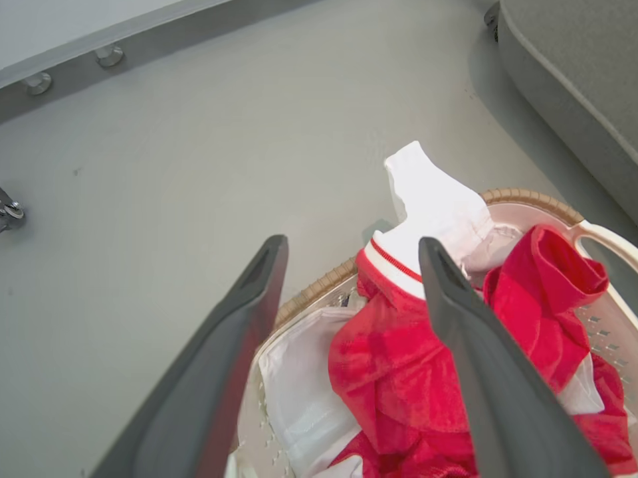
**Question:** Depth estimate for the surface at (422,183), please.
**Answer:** Close to 0.217 m.

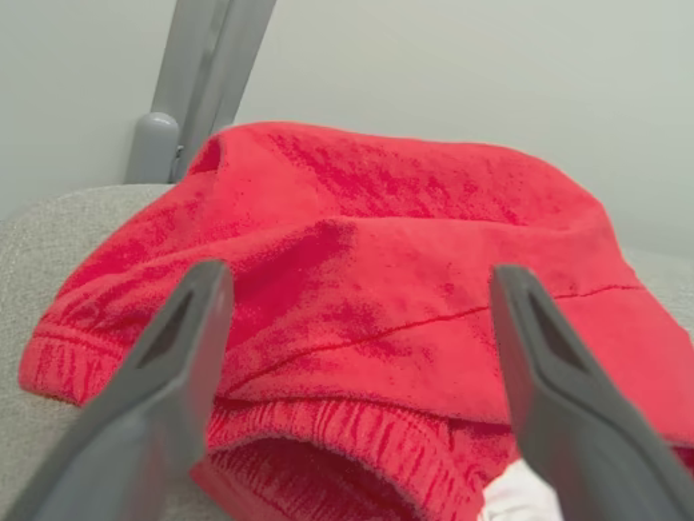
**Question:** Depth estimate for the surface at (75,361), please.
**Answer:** Close to 0.167 m.

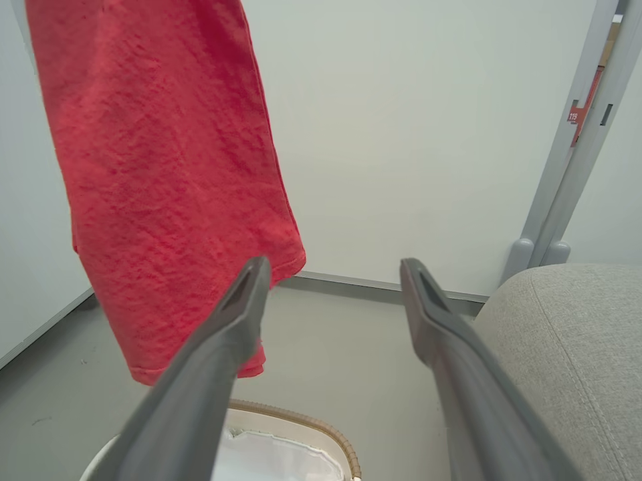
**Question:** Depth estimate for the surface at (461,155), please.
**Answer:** Close to 0.612 m.

